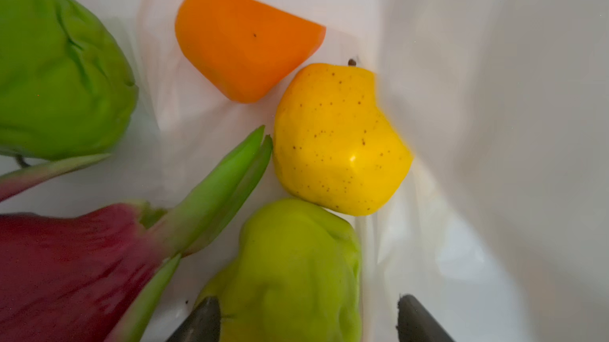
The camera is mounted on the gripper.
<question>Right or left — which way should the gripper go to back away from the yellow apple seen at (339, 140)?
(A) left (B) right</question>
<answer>A</answer>
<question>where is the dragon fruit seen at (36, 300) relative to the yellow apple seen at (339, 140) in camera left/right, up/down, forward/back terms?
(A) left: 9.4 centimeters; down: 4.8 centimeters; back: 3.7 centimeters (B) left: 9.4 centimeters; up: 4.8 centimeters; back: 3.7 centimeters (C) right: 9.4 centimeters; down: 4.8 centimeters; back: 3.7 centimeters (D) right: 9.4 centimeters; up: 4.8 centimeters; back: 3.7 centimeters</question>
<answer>A</answer>
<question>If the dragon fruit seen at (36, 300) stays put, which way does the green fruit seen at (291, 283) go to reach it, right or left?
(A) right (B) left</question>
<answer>B</answer>
